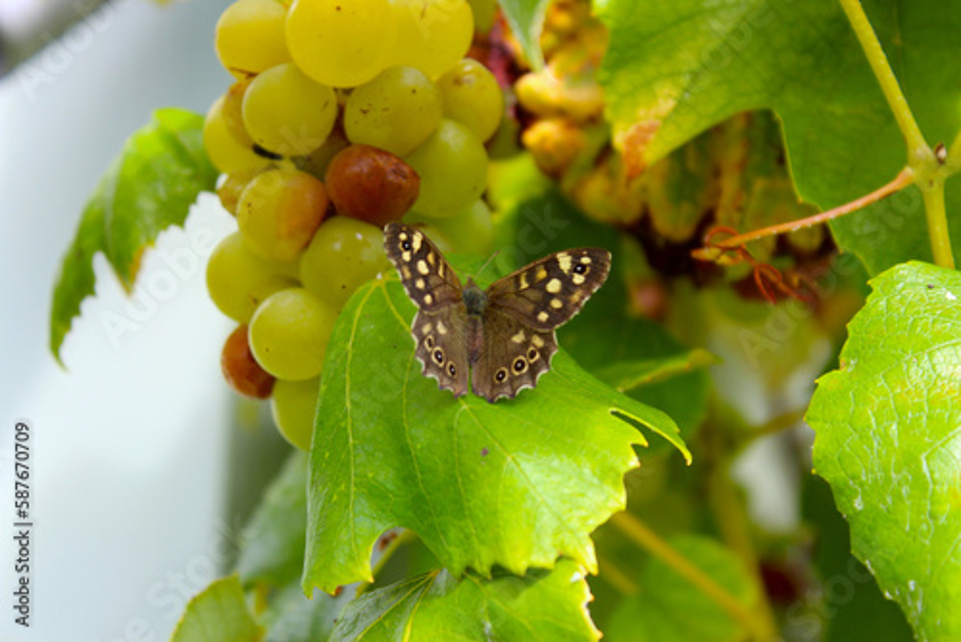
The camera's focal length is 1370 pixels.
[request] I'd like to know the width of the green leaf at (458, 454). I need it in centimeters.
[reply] 6.6 cm.
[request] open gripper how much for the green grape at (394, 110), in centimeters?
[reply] 1.7 cm.
